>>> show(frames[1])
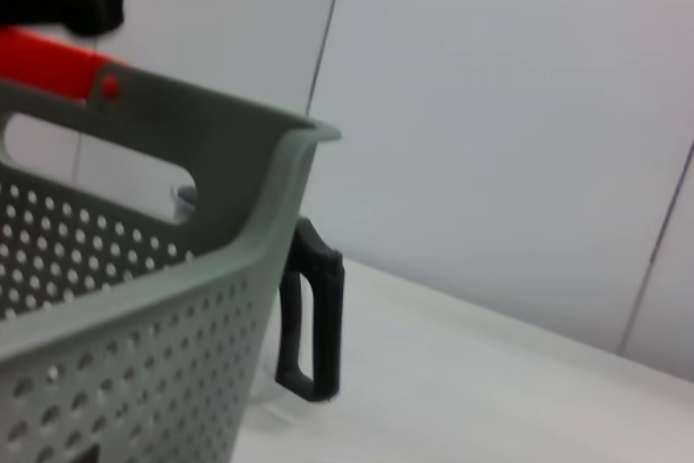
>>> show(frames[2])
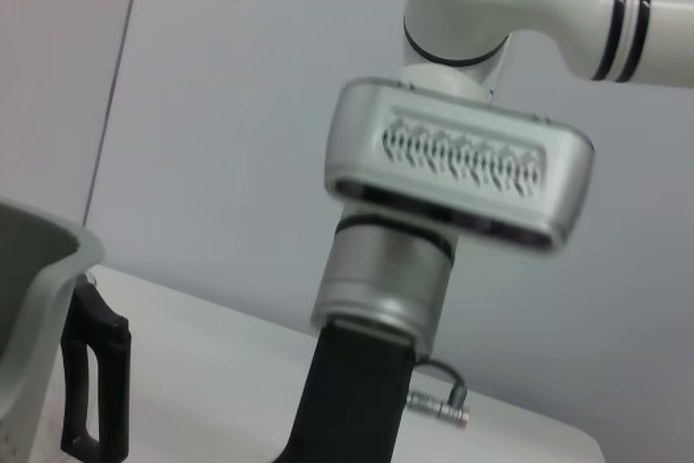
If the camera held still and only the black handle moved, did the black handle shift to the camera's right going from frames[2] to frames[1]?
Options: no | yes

yes

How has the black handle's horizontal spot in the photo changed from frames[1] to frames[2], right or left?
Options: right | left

left

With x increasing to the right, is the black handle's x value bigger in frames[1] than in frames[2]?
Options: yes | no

yes

